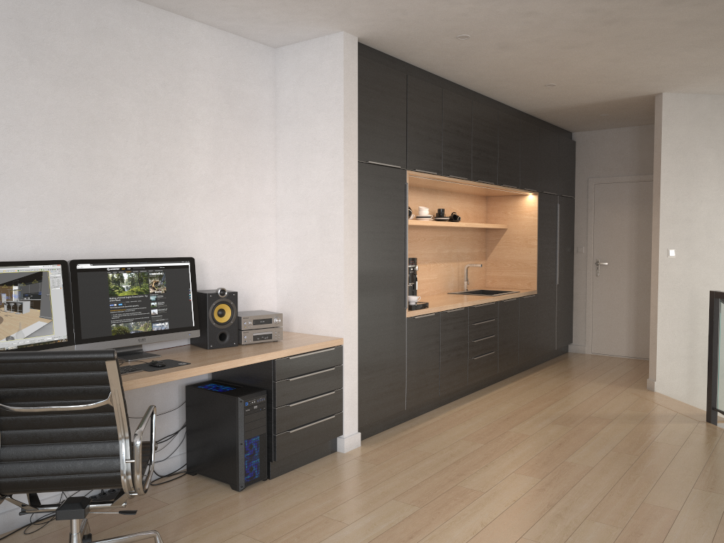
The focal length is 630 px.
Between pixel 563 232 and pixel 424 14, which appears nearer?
pixel 424 14

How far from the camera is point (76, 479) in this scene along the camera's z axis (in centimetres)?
233

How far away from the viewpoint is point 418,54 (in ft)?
14.6

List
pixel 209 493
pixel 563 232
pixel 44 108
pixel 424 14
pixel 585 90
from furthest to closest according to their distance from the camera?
pixel 563 232
pixel 585 90
pixel 424 14
pixel 209 493
pixel 44 108

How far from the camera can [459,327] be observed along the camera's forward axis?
5344mm

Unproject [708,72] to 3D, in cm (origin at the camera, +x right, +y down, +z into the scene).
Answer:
(272, -156, 493)

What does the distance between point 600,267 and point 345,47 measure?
15.8 ft

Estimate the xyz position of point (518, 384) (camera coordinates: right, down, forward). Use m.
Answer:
(1.50, 1.09, 6.00)

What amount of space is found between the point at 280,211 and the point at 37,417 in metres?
2.34

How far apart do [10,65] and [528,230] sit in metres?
5.18

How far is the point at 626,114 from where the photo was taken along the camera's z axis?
6545 millimetres

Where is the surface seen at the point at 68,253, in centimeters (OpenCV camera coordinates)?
(-149, -9, 318)

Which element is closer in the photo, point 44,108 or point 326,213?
point 44,108

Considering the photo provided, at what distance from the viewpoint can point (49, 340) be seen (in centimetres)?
297

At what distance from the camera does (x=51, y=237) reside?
10.2ft

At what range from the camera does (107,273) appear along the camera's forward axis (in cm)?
323

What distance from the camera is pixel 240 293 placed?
412cm

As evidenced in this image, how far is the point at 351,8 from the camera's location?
3.56 meters

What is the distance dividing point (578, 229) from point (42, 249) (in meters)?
6.24

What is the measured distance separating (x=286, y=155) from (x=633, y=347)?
16.6 ft

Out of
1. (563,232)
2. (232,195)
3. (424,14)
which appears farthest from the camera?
(563,232)

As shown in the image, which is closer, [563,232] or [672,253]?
[672,253]

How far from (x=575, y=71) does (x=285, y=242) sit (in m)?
2.64
